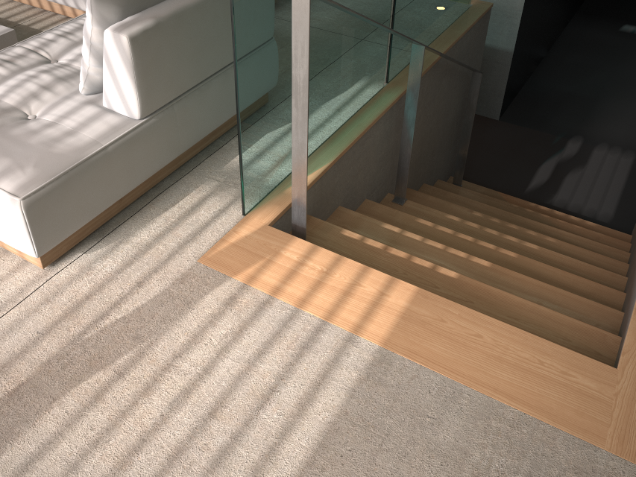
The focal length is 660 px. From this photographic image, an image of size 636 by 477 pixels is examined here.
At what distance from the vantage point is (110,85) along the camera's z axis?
2526 millimetres

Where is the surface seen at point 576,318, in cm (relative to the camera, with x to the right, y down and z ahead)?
(107, 33, 281)

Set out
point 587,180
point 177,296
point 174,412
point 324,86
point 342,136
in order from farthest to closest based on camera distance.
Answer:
point 587,180 → point 342,136 → point 324,86 → point 177,296 → point 174,412

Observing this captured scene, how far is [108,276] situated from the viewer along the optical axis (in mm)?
2451

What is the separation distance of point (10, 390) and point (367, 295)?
1215 mm

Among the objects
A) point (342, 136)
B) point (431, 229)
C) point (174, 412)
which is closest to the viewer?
point (174, 412)

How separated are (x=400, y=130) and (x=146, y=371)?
2.20m

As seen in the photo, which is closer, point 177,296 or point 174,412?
point 174,412

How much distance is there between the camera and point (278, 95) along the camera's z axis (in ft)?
8.59

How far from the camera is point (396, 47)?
3.56 metres

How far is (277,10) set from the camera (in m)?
2.38

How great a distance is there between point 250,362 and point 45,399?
2.09 ft

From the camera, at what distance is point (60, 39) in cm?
306

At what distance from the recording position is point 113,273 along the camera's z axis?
246cm

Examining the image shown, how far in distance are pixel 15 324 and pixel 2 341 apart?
0.25 ft

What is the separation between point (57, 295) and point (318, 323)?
0.95 meters

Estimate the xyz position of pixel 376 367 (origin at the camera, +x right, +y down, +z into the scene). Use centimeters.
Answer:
(19, 41, 218)

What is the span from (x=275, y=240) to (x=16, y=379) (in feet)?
3.42

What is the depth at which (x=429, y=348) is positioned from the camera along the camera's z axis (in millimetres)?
2240

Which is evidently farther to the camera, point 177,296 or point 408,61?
point 408,61

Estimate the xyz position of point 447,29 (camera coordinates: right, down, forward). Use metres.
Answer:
(0.85, -1.36, 4.22)

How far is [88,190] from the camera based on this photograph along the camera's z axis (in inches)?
95.6

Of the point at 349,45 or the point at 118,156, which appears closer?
the point at 118,156
